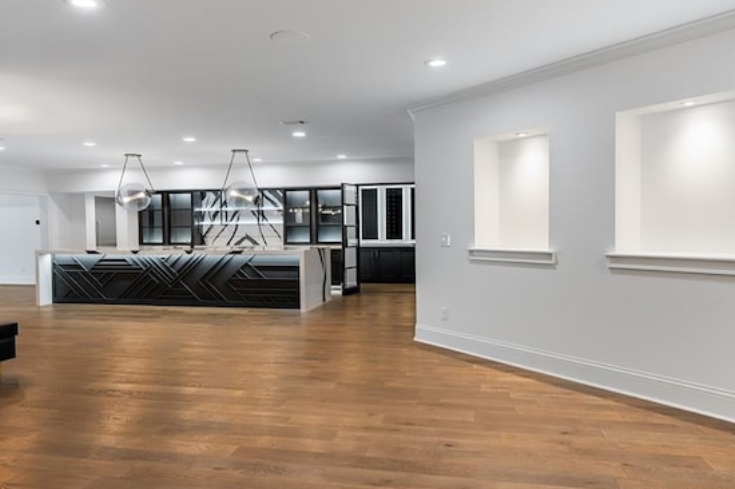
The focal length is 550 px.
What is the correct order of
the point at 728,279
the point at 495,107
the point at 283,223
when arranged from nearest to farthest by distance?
the point at 728,279 → the point at 495,107 → the point at 283,223

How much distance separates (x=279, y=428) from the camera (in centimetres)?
339

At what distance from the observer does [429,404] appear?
12.7 ft

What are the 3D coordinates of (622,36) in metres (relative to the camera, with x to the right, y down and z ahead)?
(1.73, -1.42, 3.87)

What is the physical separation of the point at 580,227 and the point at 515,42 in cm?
153

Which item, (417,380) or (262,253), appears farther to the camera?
(262,253)

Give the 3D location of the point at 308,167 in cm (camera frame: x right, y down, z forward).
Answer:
(-117, -151, 1088)

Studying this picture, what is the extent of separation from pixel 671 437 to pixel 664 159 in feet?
6.63

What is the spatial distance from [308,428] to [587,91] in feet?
10.7

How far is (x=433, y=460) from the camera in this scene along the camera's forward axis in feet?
9.57

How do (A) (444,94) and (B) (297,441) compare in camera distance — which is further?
(A) (444,94)

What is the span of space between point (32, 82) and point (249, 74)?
1.93 m

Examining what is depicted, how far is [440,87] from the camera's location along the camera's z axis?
16.9 feet

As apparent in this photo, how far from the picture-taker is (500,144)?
5478 mm

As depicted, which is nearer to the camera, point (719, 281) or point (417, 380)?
point (719, 281)

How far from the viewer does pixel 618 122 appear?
4.20 metres

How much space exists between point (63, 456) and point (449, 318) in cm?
368

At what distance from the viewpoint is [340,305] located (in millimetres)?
8996

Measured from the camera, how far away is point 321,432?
3318 millimetres

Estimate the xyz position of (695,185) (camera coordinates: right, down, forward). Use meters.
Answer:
(2.33, -0.42, 4.05)

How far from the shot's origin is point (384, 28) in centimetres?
361

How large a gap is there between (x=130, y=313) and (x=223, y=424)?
17.9 feet

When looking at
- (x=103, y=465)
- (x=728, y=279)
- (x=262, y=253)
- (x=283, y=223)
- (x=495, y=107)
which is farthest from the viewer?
(x=283, y=223)
